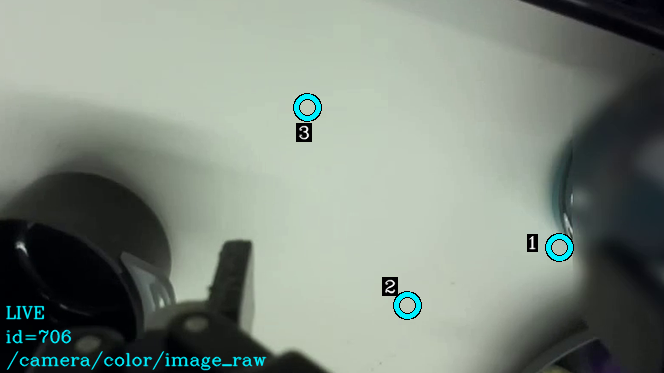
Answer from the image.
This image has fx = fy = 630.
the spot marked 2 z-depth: 42.5 cm
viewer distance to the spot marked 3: 36.9 cm
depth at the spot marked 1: 40.8 cm
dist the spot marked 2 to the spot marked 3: 15.3 cm
